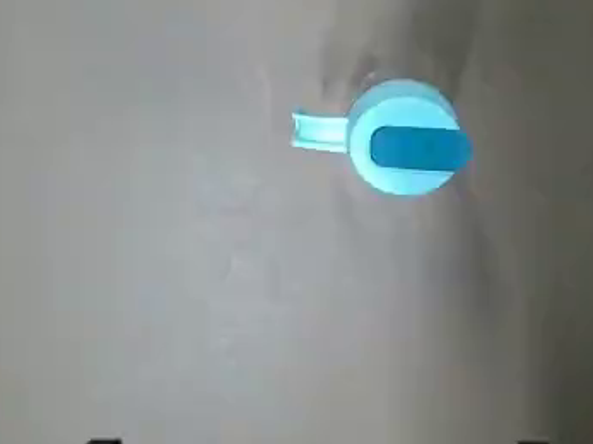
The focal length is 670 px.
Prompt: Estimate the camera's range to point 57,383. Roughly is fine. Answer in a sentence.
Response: The distance from the camera to point 57,383 is 0.61 m.

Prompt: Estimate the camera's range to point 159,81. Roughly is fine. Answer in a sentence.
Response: The distance from the camera to point 159,81 is 0.54 m.

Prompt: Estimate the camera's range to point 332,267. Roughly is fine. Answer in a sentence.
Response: The distance from the camera to point 332,267 is 0.57 m.

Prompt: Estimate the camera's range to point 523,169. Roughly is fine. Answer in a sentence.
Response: The distance from the camera to point 523,169 is 0.53 m.

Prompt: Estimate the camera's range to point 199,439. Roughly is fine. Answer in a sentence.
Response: The distance from the camera to point 199,439 is 0.62 m.

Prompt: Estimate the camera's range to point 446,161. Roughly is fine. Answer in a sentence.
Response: The distance from the camera to point 446,161 is 0.35 m.

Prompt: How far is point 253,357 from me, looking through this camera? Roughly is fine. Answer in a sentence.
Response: Measured from the camera, point 253,357 is 0.59 m away.

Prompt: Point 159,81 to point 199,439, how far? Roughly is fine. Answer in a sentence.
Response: The straight-line distance between point 159,81 and point 199,439 is 0.32 m.

